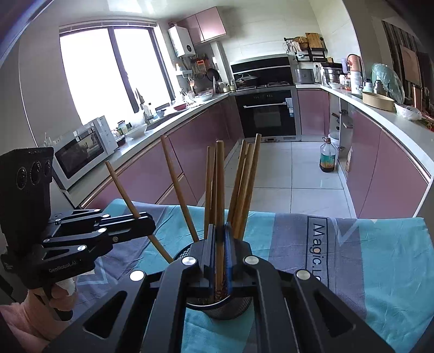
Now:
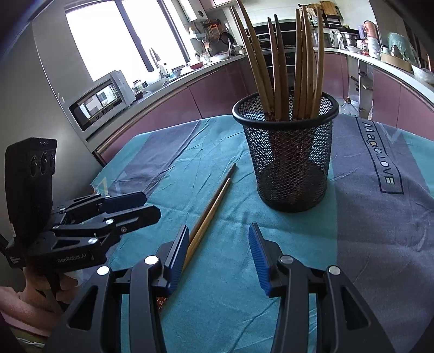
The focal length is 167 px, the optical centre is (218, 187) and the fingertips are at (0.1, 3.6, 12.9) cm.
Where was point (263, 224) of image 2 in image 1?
[198, 324]
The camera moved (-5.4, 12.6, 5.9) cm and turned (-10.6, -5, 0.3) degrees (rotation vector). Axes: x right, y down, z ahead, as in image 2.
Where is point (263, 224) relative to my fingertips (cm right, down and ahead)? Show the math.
Match in image 1: (198, 324)
Lens distortion: too large to triangulate
Estimated depth ≈ 15.6 cm
Right of the camera ≈ 4.4 cm
Down from the camera ≈ 3.6 cm
Offset = (right, down, depth) − fingertips = (4.4, 3.6, 15.6) − (0.1, 3.6, 12.9) = (4.3, 0.0, 2.7) cm
Between the fingers? no
